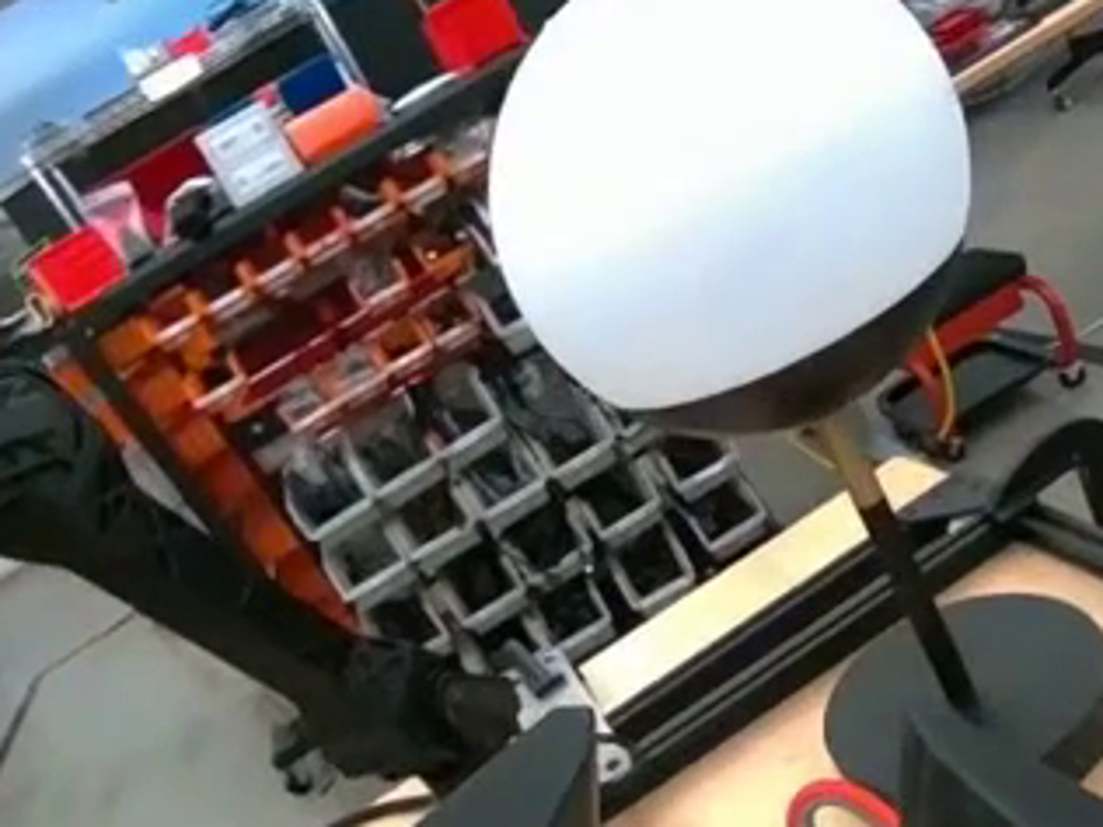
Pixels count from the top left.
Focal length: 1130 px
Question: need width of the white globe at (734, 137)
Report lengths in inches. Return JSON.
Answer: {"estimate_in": 7}

